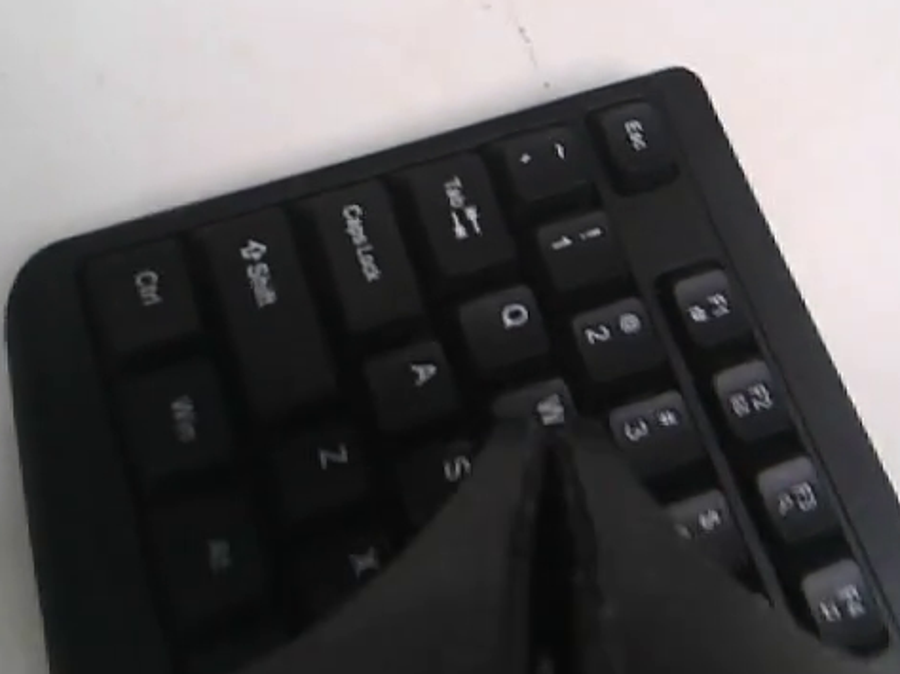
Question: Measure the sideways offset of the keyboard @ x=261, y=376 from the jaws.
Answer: left: 4.8 cm

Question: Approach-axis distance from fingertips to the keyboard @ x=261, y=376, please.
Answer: 4.5 cm

